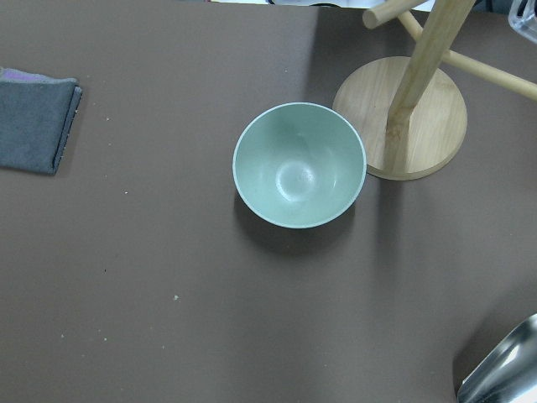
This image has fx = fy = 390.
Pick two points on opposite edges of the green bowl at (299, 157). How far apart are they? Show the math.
Physical span ≈ 13.4 cm
Opposite edges: (232, 165), (365, 165)
Span in pixels = 365 - 232 = 133 px
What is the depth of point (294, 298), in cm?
41.6
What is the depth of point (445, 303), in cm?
40.0
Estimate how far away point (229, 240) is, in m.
0.44
